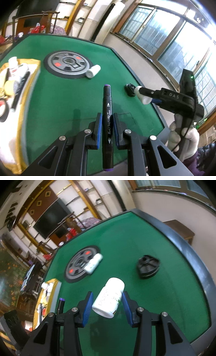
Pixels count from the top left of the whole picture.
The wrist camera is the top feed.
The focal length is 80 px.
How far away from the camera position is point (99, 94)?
0.930 feet

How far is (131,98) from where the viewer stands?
35.6 centimetres

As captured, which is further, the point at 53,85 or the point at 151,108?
the point at 151,108

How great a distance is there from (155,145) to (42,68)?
35.6cm

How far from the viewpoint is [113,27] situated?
5.358ft

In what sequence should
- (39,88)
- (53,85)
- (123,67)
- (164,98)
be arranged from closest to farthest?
(164,98) < (39,88) < (53,85) < (123,67)

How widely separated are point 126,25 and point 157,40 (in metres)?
1.022

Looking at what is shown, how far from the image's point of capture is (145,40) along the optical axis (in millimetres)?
1257

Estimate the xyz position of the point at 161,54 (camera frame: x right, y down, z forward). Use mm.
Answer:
(875, -620, 986)

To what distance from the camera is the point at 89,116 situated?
0.212 m

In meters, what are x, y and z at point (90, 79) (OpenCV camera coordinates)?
(-0.060, -0.052, 0.311)

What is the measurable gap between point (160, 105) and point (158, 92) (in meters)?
0.078

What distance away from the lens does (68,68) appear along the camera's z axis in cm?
29.0

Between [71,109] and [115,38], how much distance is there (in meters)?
2.001

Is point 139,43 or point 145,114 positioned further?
point 139,43

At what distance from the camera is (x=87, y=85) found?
0.281 m

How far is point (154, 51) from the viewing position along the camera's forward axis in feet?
3.801
